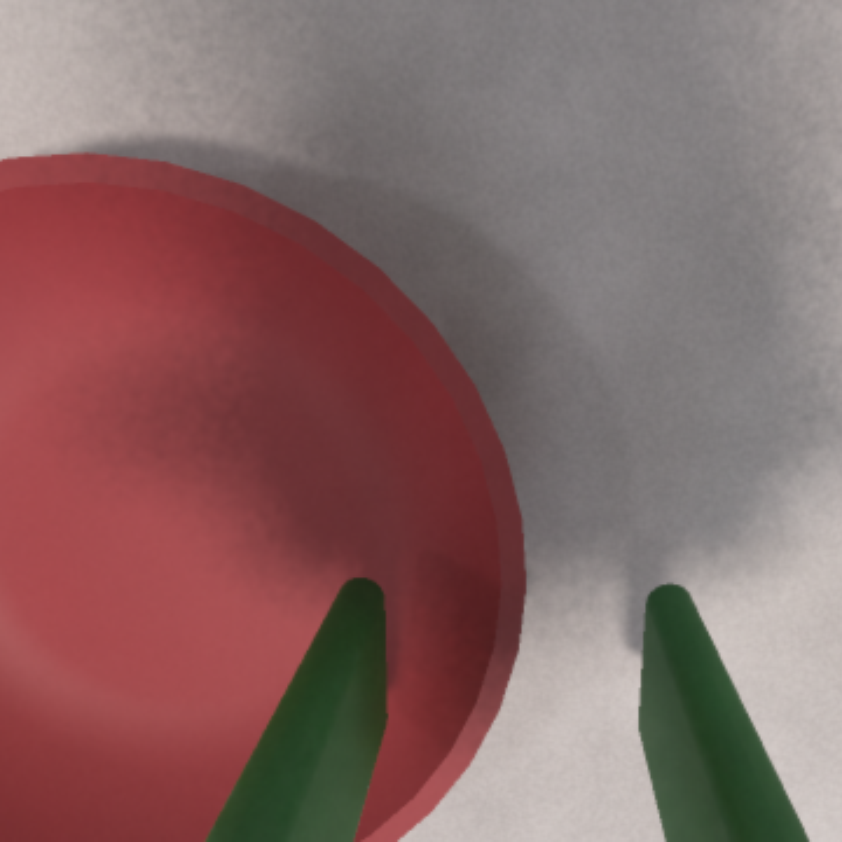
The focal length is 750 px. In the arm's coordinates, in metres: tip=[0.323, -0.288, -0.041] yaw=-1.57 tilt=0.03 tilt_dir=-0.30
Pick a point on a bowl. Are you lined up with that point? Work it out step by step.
Bowl: pixel (115, 504)
Going straight down, the gripper lands at: (514, 605)
Error right in the image: about -0.055 m
Error up in the image: about 0.016 m
Image right, in the arm's axes = (cos(yaw), sin(yaw)) = (cos(-1.57), sin(-1.57)) = (0.001, -1.000)
Image up, in the arm's axes = (-sin(yaw), cos(yaw)) = (1.000, 0.001)
Move = error right * image right + error up * image up = -0.055 * (0.001, -1.000) + 0.016 * (1.000, 0.001) = (0.016, 0.055) m
Target = tip + move = (0.323, -0.288) + (0.016, 0.055) = (0.339, -0.233) m
Distance to move = sqrt(0.016^2 + 0.055^2) = 0.057 m
Lined up (within 0.02 m)? 0.057 >= 0.02, so no
